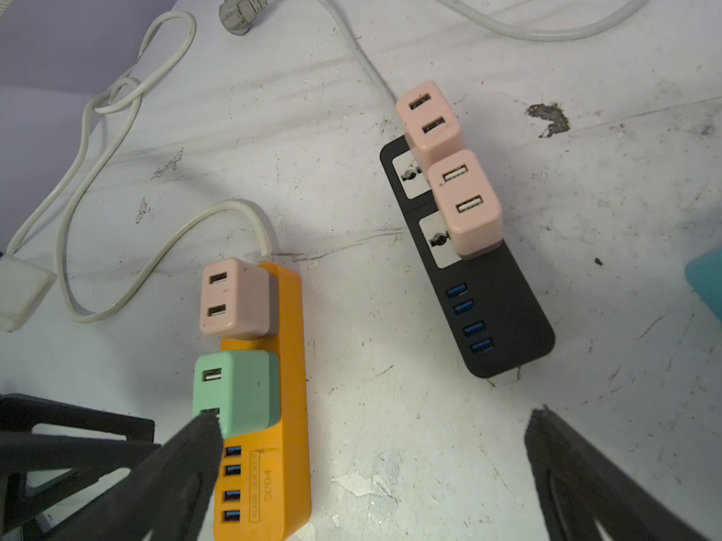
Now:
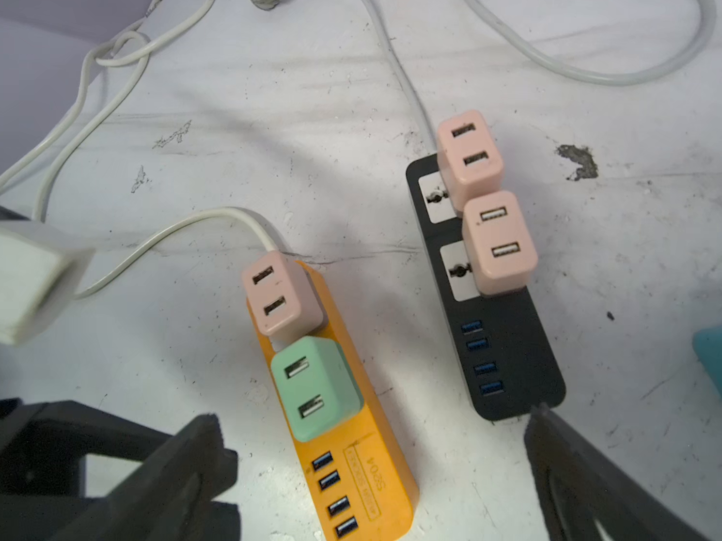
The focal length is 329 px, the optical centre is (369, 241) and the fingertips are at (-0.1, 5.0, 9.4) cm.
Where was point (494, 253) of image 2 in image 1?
[459, 209]
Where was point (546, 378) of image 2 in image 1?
[535, 329]
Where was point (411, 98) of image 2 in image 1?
[381, 88]
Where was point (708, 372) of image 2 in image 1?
[704, 300]
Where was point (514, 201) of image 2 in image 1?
[473, 157]
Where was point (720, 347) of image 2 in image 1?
[709, 271]
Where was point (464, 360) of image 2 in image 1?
[453, 324]
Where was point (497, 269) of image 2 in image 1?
[463, 223]
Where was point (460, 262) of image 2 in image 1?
[439, 231]
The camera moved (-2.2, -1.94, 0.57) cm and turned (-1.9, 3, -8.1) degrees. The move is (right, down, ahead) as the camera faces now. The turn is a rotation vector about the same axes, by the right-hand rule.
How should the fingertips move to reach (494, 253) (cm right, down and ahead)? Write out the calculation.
In image 1: (459, 209)
Lens distortion: small
Without the rotation = (459, 209) rotated by (1.9, -3, 8.1) degrees = (445, 210)
Parallax in x = 445 − 494 = -49 px
Pixels from centre = 445 − 369 = 76 px
Depth = (focal length × move right − pixels from centre × move ahead) / parallax = (329 × (-2.2) − 76 × 0.57) / (-49) = (-723.8 − 43.32) / (-49) = -767.12 / (-49) = 15.7 cm
Right of the camera = (x − centre x) × depth / focal length = (494 − 369) × 15.7 / 329 = 6.0 cm
Down from the camera = (y − centre y) × depth / focal length = (253 − 241) × 15.7 / 329 = 0.6 cm
Offset = (right, down, depth) − fingertips = (6.0, 0.6, 15.7) − (-0.1, 5.0, 9.4) = (6.1, -4.4, 6.3) cm
Would closing now pinch that exact spot? no
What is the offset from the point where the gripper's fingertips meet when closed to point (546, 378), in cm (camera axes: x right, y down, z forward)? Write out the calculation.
In image 1: (535, 329)
Lens distortion: small
Without the rotation = (535, 329) rotated by (1.9, -3, 8.1) degrees = (500, 336)
Parallax in x = 500 − 546 = -46 px
Pixels from centre = 500 − 369 = 131 px
Depth = (focal length × move right − pixels from centre × move ahead) / parallax = (329 × (-2.2) − 131 × 0.57) / (-46) = (-723.8 − 74.67) / (-46) = -798.47 / (-46) = 17.4 cm
Right of the camera ≈ 9.4 cm
Down from the camera ≈ 6.8 cm
Offset = (right, down, depth) − fingertips = (9.4, 6.8, 17.4) − (-0.1, 5.0, 9.4) = (9.5, 1.8, 8.0) cm
Would closing now pinch that exact spot? no
